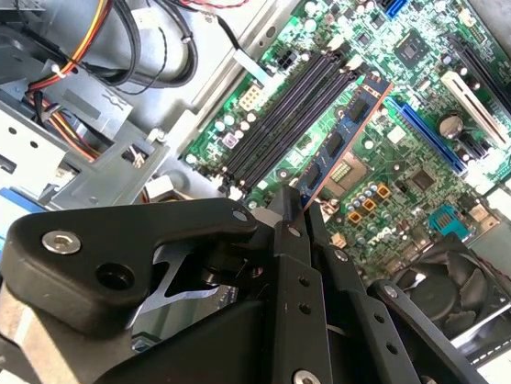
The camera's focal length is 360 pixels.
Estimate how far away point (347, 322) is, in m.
0.09
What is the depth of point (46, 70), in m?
0.25
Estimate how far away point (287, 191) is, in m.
0.15
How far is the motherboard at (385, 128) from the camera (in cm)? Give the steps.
Real span ~ 24.6 cm
Opposite edges: (274, 41), (488, 210)
Span in pixels = sqrt((488 - 274)**2 + (210 - 41)**2) = 273 px
Depth = focal length * real span / span in pixels = 360 * 24.6 / 273 = 32.4 cm
